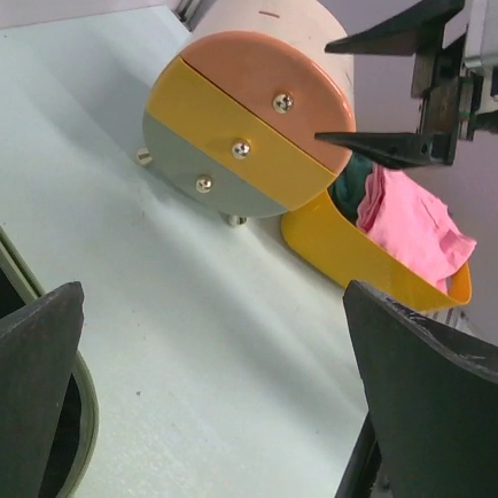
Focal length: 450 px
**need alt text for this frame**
Wrist camera view of a striped cylindrical container and a yellow bin of cloth on a pale tabletop, with dark gripper fingers at the edges.

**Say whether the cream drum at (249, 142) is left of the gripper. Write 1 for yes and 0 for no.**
0

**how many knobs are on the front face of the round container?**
There are three knobs on the front face.

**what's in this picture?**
A cylinder with an orange, yellow and grey-green front sits on a pale table beside a yellow bin holding pink and dark green fabric, with a second black gripper reaching in from the upper right and dark fingers in the foreground.

